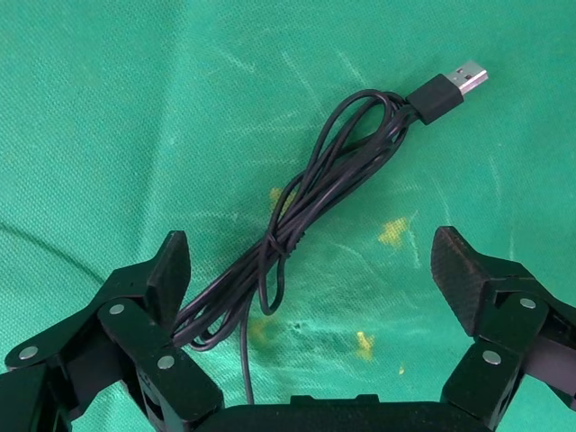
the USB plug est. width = 1.5 centimeters
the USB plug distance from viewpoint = 16.3 centimeters
